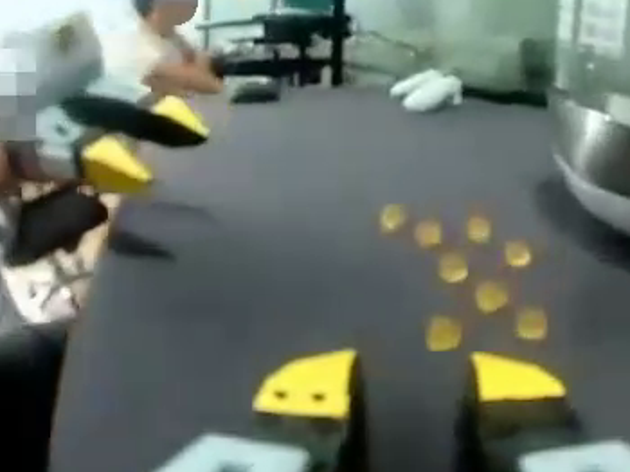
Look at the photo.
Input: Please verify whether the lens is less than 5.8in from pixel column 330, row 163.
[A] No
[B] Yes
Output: [A] No
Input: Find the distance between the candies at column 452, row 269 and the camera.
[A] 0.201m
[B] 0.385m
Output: [A] 0.201m
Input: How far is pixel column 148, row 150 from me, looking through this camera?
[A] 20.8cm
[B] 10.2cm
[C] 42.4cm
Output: [C] 42.4cm
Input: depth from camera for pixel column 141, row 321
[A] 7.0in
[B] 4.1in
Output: [A] 7.0in
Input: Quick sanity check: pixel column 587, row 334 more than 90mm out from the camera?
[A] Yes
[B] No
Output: [A] Yes
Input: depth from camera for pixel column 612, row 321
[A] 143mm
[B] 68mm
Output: [A] 143mm
